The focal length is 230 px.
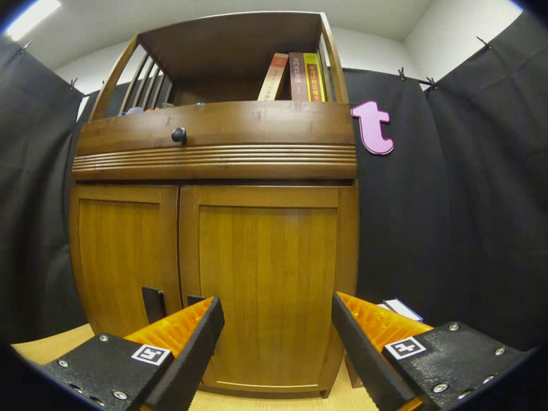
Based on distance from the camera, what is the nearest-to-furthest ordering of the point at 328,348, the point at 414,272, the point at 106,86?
1. the point at 328,348
2. the point at 106,86
3. the point at 414,272

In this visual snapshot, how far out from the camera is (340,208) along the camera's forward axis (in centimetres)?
33.3

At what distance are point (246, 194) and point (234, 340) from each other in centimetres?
29.2

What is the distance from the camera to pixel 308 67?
52.8 cm

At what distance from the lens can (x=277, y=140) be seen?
13.48 inches

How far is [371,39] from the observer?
158.8 centimetres

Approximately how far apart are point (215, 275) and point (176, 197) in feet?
0.513

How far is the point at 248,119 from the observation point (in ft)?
1.145

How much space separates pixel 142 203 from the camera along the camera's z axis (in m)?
0.342

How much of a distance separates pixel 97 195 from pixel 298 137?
0.396 meters

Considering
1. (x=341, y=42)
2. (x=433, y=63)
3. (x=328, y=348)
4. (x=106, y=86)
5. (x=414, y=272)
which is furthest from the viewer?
(x=341, y=42)

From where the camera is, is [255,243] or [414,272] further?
[414,272]

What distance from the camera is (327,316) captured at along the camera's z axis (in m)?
0.327

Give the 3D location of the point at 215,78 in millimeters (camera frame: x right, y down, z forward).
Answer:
(-239, -592, 770)

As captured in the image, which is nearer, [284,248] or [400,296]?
[284,248]

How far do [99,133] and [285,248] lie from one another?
17.83 inches

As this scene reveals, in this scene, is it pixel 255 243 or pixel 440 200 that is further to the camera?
pixel 440 200

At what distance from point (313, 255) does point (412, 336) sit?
0.261 m

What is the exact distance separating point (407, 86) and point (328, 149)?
1079mm

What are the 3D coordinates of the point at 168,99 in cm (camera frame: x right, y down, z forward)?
(-43.4, -48.6, 76.1)

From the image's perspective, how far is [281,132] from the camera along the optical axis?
34.4 cm

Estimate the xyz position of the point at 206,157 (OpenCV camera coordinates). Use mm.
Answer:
(-108, -87, 341)

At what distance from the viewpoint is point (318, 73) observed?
20.55 inches
